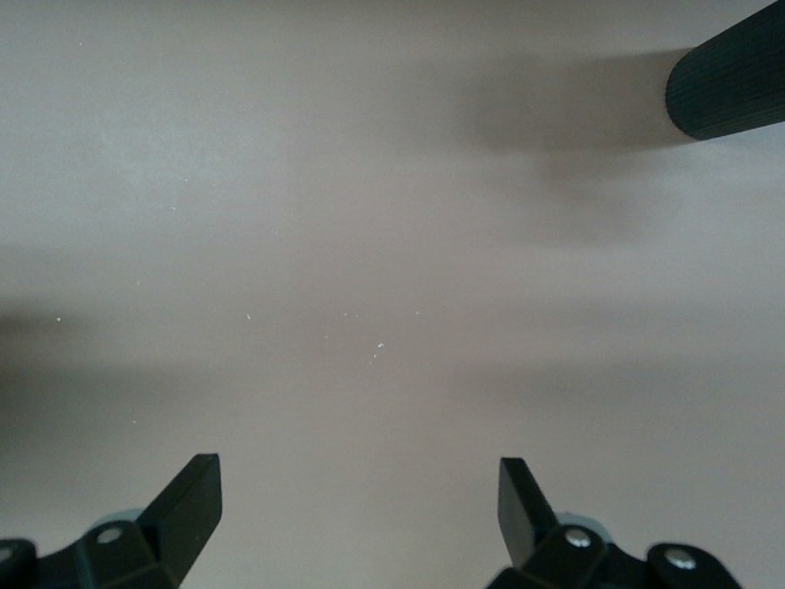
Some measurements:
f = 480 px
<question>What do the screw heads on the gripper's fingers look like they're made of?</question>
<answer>They look like they're made of shiny, silvery metal.</answer>
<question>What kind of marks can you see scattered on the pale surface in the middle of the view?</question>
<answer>There are a few tiny white specks scattered on it.</answer>
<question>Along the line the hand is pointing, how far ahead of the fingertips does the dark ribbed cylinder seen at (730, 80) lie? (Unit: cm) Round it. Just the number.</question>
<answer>25</answer>
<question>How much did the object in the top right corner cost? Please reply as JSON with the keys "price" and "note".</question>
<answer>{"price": null, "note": "The photo can't show what the object cost."}</answer>
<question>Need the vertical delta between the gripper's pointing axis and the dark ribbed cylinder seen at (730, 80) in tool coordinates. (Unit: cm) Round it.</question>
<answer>21 up</answer>
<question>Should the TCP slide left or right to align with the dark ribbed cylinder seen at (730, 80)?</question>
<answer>right</answer>
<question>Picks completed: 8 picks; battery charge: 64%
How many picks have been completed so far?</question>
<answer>8 picks</answer>
